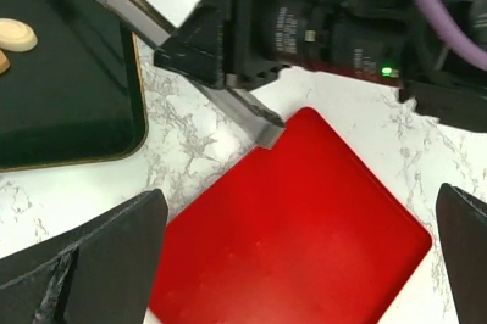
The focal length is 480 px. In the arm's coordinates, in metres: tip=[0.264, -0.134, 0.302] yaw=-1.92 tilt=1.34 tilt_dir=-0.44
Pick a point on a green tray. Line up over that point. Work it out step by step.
Green tray: pixel (67, 105)
Spot straight below the gripper: (175, 302)
Error right in the picture ≈ -0.112 m
Error up in the picture ≈ 0.160 m
Picture right, in the arm's axes = (cos(yaw), sin(yaw)) = (cos(-1.92), sin(-1.92)) = (-0.342, -0.940)
Picture up, in the arm's axes = (-sin(yaw), cos(yaw)) = (0.940, -0.342)
Move = error right * picture right + error up * picture up = -0.112 * (-0.342, -0.940) + 0.160 * (0.940, -0.342) = (0.189, 0.051) m
Goal = tip + move = (0.264, -0.134) + (0.189, 0.051) = (0.453, -0.083) m
Distance to move = sqrt(0.189^2 + 0.051^2) = 0.196 m
Lined up already (within 0.02 m)? 0.196 >= 0.02, so no
